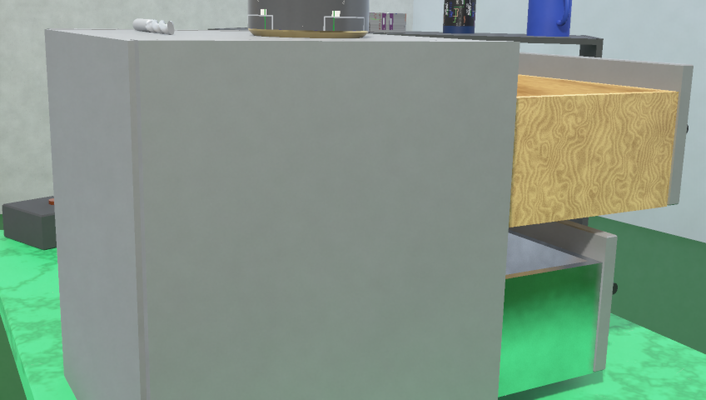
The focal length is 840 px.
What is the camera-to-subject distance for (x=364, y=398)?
0.557 m

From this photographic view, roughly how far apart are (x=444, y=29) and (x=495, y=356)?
120.3 cm

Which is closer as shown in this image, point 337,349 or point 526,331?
point 337,349

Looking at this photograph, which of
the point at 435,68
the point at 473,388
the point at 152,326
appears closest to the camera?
the point at 152,326

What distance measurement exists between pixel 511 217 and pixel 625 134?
12.4 cm

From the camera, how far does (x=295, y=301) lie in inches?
20.32

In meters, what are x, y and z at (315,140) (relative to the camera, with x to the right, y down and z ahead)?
(-0.023, -0.035, 0.501)

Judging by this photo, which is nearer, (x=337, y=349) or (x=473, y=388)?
(x=337, y=349)

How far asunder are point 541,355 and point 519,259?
115mm

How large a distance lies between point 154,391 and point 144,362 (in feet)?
0.056

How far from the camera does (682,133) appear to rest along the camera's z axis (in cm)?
69.5

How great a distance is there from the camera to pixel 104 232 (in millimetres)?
531

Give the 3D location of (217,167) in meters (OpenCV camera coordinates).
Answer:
(-0.076, -0.018, 0.474)

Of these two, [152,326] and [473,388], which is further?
[473,388]

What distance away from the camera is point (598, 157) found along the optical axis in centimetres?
65.5

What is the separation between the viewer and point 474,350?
597 mm

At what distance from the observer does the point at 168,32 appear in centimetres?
56.0

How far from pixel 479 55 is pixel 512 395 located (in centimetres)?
29.7

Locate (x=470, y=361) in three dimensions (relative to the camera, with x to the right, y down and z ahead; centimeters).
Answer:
(8.4, 11.4, 59.7)

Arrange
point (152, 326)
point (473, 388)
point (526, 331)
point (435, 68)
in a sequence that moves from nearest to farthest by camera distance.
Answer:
point (152, 326) → point (435, 68) → point (473, 388) → point (526, 331)

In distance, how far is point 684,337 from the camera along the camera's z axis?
248.1 cm

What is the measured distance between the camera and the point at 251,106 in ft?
1.564

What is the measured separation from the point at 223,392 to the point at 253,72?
19.0cm
